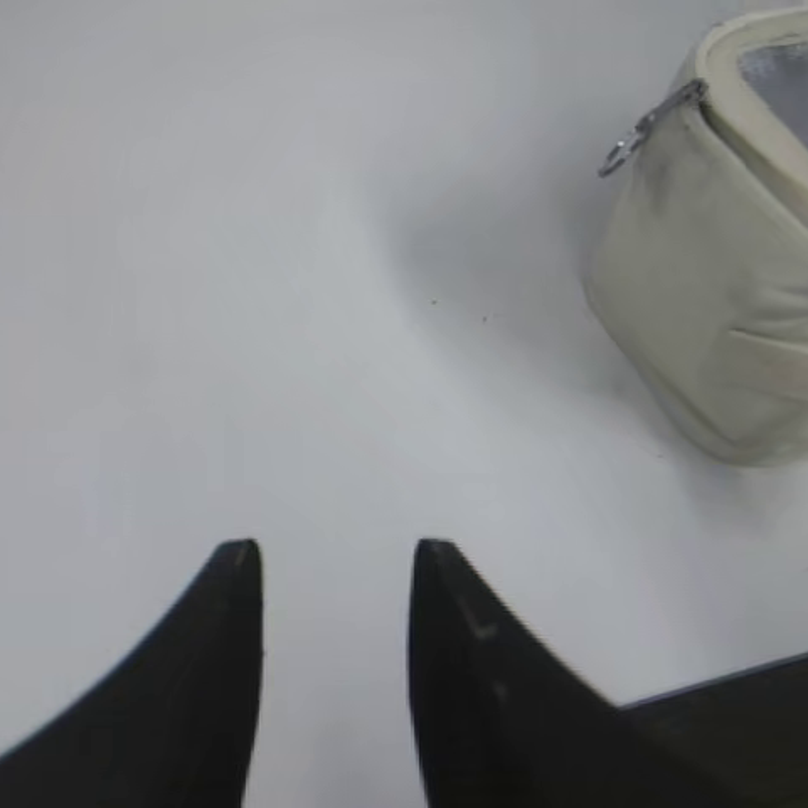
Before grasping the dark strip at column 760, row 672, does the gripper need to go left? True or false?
False
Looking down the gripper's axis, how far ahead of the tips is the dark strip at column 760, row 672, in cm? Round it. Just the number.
18
